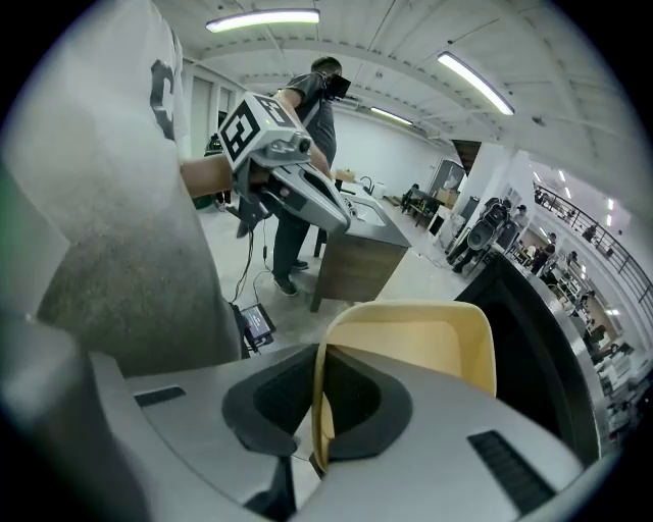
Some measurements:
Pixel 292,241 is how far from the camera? 107.3 centimeters
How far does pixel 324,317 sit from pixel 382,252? 72.0 centimeters
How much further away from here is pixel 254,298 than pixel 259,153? 109.7 centimeters
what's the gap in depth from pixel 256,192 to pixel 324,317 108.2 centimeters
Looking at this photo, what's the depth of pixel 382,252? 87.7 centimeters
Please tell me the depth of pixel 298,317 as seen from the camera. 120.4 centimeters
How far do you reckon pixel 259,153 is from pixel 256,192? 4.7 centimeters
